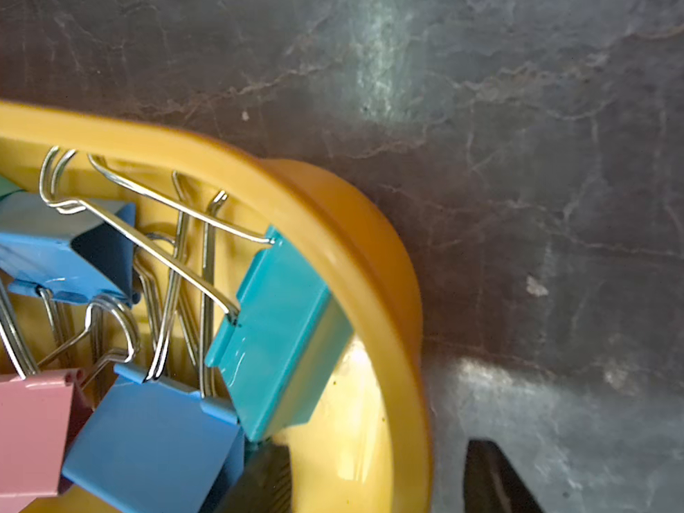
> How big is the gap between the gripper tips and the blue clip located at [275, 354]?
3.6 centimetres
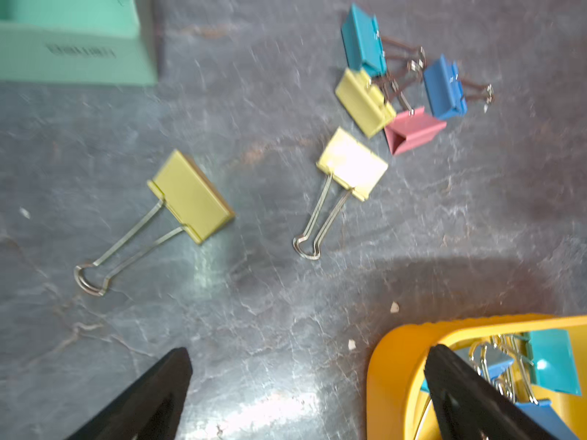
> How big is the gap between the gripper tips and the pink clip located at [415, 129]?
20.4 centimetres
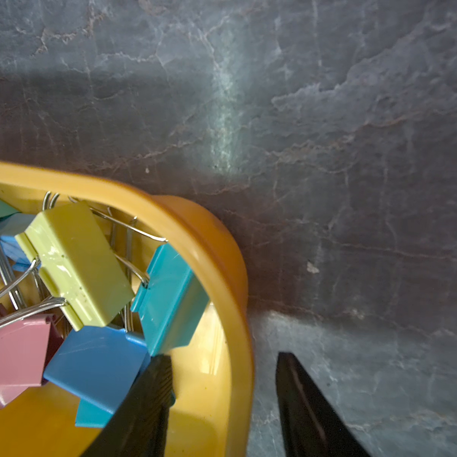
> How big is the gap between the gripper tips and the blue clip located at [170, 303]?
3.2 centimetres
